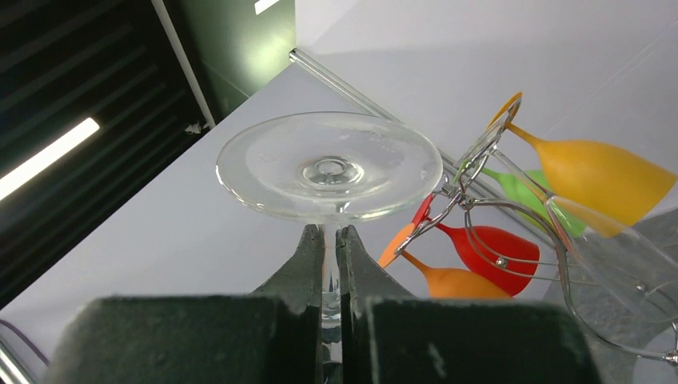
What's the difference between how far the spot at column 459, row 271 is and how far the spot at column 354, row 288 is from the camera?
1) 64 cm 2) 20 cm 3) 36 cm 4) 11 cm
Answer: 3
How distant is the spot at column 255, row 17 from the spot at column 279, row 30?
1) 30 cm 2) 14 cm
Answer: 2
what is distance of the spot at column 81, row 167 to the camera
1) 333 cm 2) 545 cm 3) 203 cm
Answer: 3
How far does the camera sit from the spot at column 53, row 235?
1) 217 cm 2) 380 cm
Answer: 1
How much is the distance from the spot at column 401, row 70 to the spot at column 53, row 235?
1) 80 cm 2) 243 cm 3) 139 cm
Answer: 2
